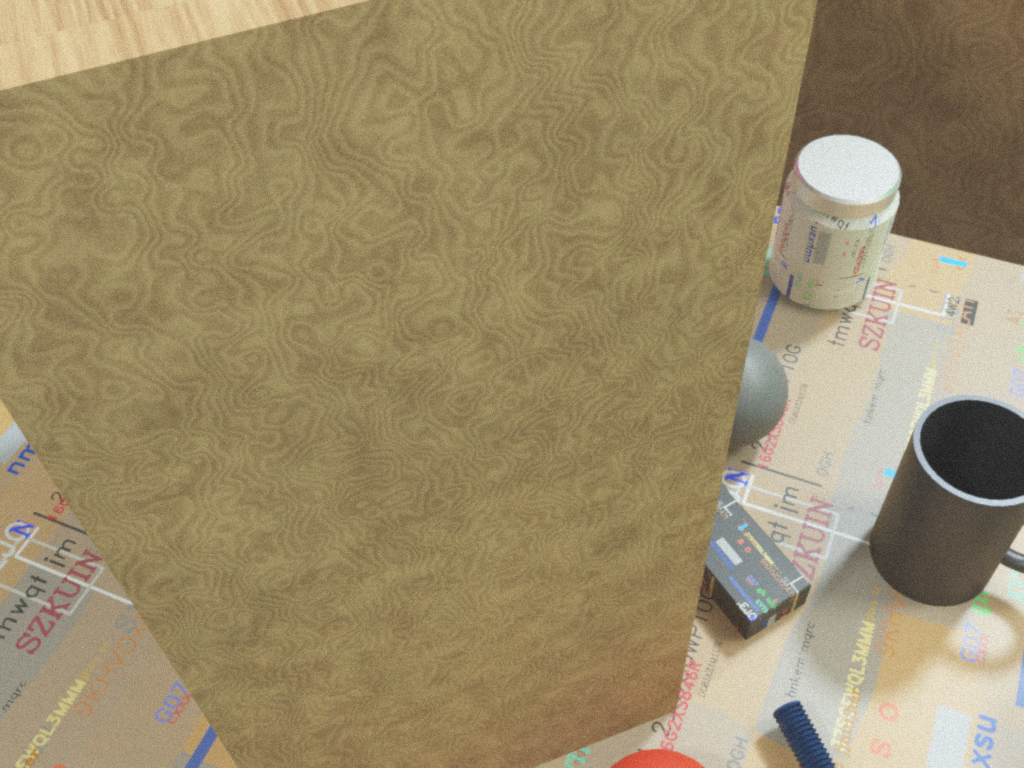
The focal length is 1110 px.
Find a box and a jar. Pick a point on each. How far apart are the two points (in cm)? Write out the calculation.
Box: pixel (749, 571), depth ≈ 59.1 cm
Jar: pixel (834, 221), depth ≈ 67.2 cm
Difference in the image plane ≈ 20.9 cm
Depth difference = 67.2 − 59.1 = 8.1 cm
Straight-line distance = √(difference in the image plane² + depth difference²) = √(20.9² + 8.1²) = 22.4 cm
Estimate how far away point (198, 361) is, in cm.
26.3
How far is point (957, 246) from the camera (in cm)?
116.5
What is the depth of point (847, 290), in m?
0.714
